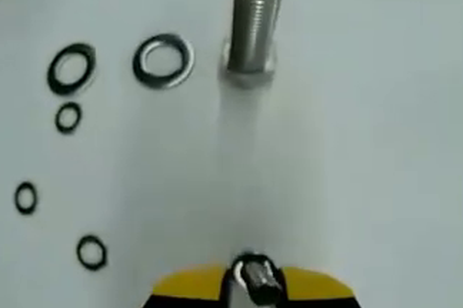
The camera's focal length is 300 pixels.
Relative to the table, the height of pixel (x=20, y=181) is 0.0 inches.
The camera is 5.7 inches above the table.
